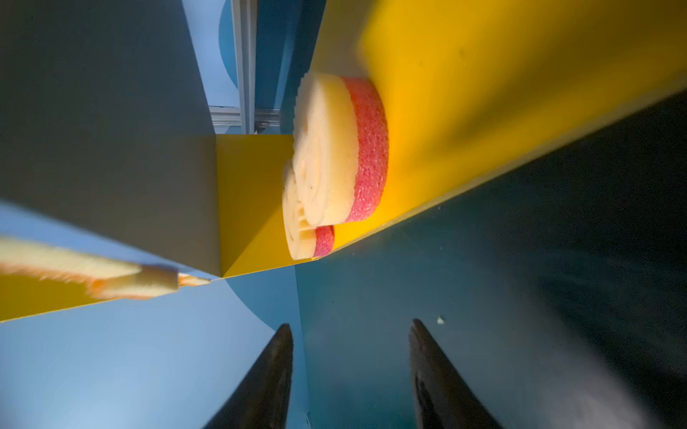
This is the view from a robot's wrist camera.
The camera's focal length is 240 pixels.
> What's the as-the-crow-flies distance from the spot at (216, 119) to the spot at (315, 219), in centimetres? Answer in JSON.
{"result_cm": 57.6}
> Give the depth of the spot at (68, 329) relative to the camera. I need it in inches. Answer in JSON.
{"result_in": 18.8}
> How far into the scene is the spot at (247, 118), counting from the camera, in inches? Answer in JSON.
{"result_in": 22.0}
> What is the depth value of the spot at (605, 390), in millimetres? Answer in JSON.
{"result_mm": 73}
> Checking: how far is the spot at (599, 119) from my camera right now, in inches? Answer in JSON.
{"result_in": 2.7}
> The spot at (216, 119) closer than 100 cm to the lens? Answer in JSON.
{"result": true}
